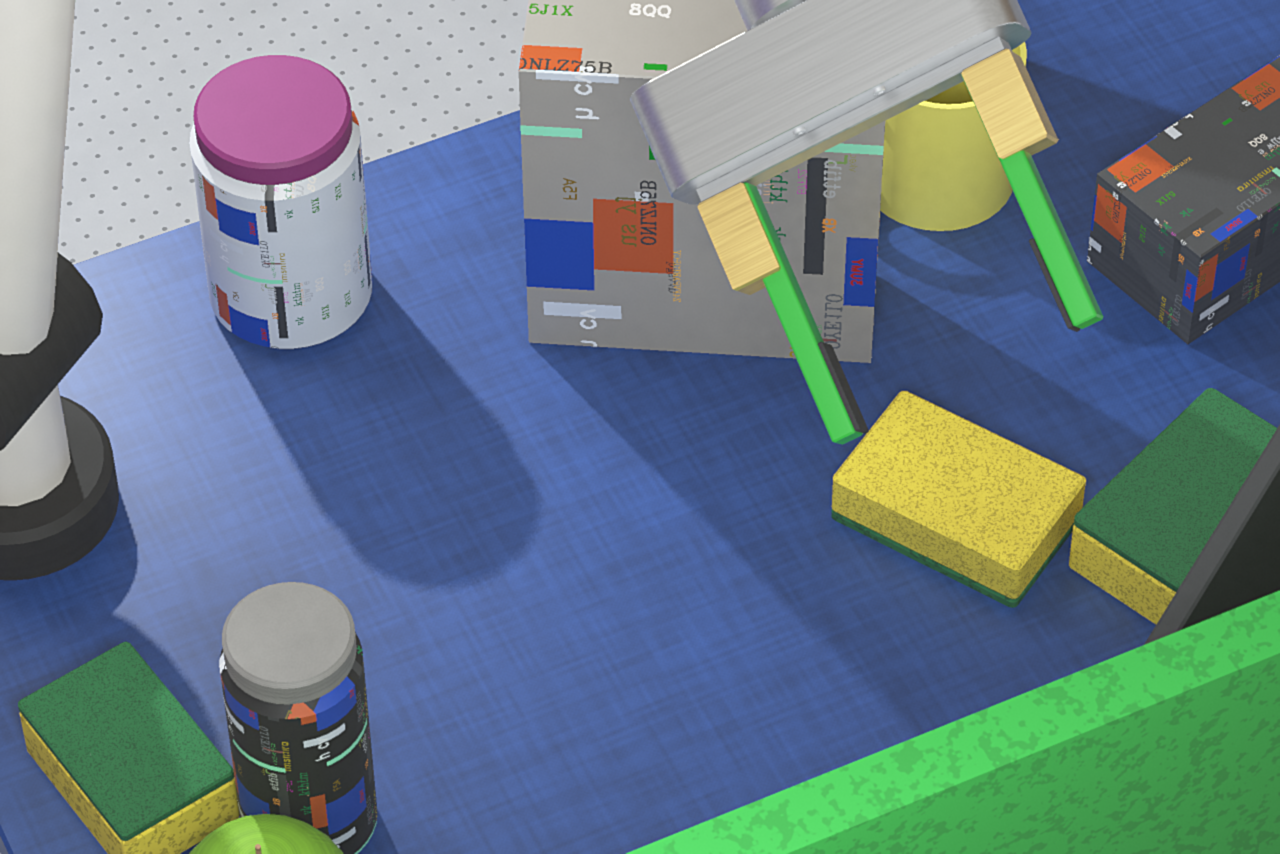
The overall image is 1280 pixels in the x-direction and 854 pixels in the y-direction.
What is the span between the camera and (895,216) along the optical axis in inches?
83.14

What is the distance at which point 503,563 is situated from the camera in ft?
6.487

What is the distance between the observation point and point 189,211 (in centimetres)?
305.1

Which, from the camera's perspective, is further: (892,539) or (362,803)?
(892,539)

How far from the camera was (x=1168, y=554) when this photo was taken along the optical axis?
76.00 inches

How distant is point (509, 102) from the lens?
311.9 cm

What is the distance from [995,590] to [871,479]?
7.7 centimetres

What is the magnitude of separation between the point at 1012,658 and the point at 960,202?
267 millimetres

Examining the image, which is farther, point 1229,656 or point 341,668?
point 341,668

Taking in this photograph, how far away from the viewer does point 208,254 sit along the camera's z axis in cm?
203.3

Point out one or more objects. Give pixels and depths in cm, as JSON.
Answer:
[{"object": "jar", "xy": [299, 711], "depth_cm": 177.1}]

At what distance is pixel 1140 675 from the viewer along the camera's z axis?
1247 mm

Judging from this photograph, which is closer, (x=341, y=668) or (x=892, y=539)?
(x=341, y=668)

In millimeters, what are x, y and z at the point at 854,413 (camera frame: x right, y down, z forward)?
(80, -5, 1578)

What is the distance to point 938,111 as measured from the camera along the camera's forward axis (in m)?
2.044

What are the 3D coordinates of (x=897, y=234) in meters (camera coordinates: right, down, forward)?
(0.129, -0.096, 2.108)

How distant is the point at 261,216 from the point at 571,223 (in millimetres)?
146

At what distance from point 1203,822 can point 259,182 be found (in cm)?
78.4
